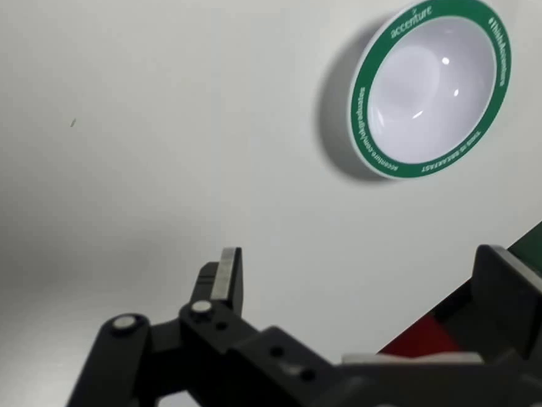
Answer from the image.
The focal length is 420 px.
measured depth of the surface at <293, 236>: 47.6 centimeters
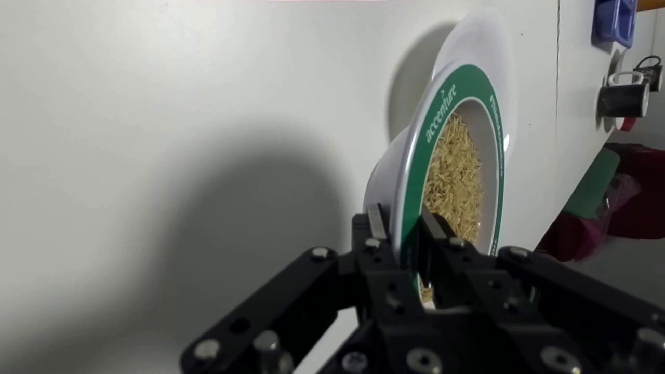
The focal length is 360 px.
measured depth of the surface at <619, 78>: 104.3 centimeters
